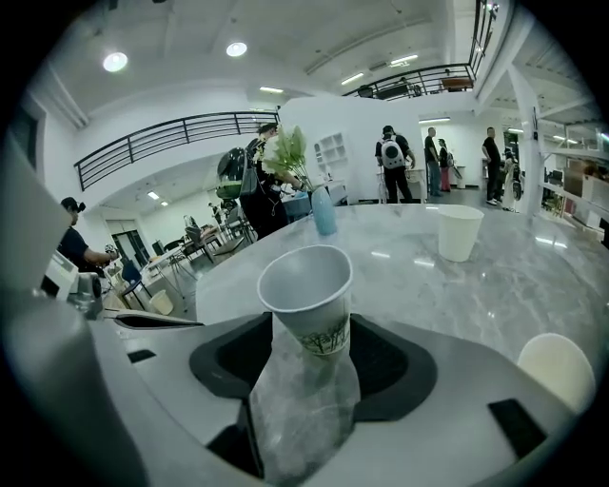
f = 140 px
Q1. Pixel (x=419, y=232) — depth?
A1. around 10.7 inches

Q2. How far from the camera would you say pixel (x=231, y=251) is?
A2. around 63.0 inches

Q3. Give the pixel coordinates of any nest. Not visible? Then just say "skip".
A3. skip

